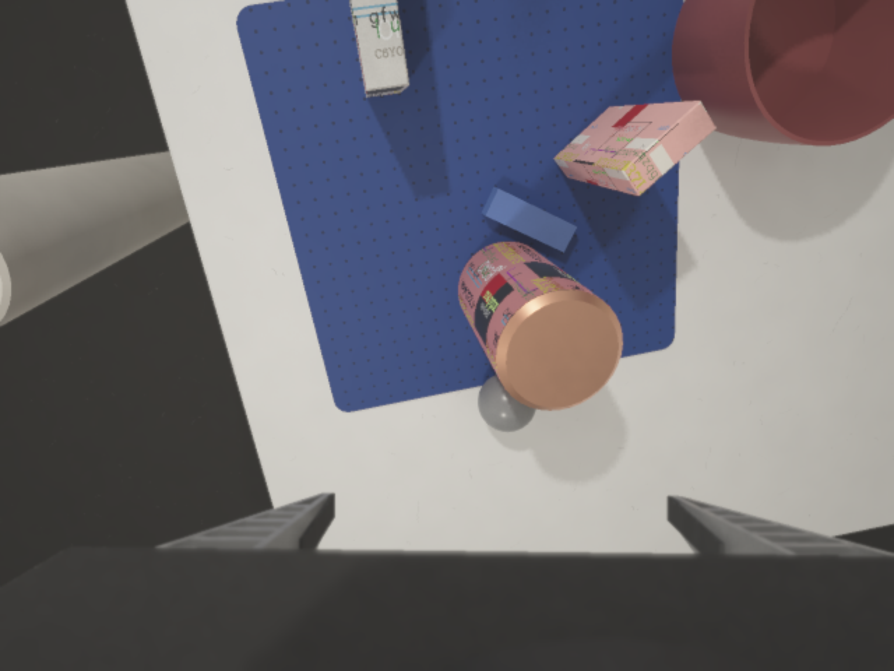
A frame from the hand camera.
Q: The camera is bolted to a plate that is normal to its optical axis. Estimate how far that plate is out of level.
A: 23 deg
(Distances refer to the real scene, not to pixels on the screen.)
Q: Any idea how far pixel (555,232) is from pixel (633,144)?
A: 9.2 cm
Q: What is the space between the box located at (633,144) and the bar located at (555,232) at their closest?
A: 2.6 cm
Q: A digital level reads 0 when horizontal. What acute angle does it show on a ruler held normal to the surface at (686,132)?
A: 90 deg
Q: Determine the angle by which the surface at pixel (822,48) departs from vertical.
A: 89 deg
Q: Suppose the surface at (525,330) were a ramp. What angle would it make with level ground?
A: 1 deg
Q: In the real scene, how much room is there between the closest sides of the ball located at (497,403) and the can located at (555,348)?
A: 2.7 cm
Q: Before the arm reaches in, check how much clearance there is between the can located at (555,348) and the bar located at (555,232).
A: 0.7 cm
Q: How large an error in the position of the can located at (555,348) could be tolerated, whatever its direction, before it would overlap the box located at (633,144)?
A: 5.1 cm
